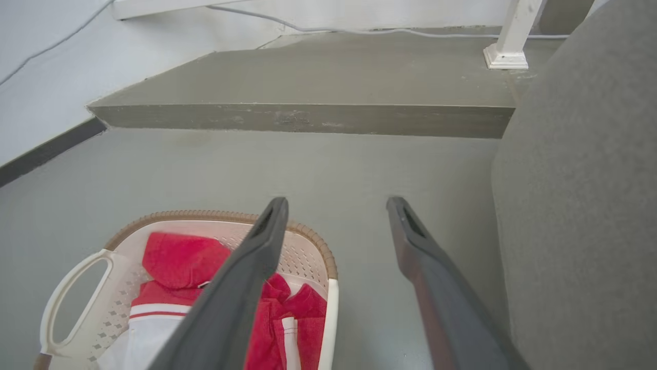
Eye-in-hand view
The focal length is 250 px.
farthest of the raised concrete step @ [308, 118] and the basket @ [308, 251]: the raised concrete step
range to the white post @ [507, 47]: 0.47 metres
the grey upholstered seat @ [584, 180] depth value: 0.15 metres
